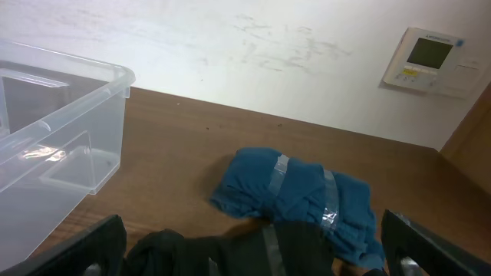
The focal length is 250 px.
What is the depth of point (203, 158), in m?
0.418
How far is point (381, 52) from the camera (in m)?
0.547
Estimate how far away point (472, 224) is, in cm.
41.6
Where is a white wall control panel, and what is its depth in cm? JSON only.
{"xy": [428, 62], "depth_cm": 54.3}
